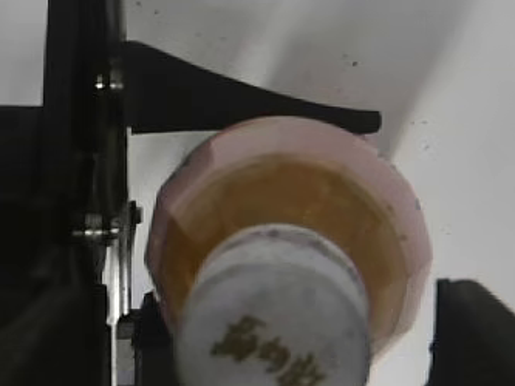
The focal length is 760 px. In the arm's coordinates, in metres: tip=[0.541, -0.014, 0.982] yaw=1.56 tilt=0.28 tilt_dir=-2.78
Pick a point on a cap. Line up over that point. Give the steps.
Cap: at (276, 358)
Where the gripper would land: (263, 341)
Gap right in the picture ≈ 0.004 m
Gap up in the picture ≈ 0.004 m
Picture right, in the arm's axes = (cos(yaw), sin(yaw)) = (cos(1.56), sin(1.56)) = (0.011, 1.000)
Picture up, in the arm's axes = (-sin(yaw), cos(yaw)) = (-1.000, 0.011)
Move = gap right * picture right + gap up * picture up = 0.004 * (0.011, 1.000) + 0.004 * (-1.000, 0.011) = (-0.004, 0.004) m
New position = tip + move = (0.541, -0.014) + (-0.004, 0.004) = (0.537, -0.010) m
Length of the move = sqrt((-0.004)^2 + 0.004^2) = 0.006 m
Lined up to begin with (within 0.02 m)? 0.006 < 0.02, so yes
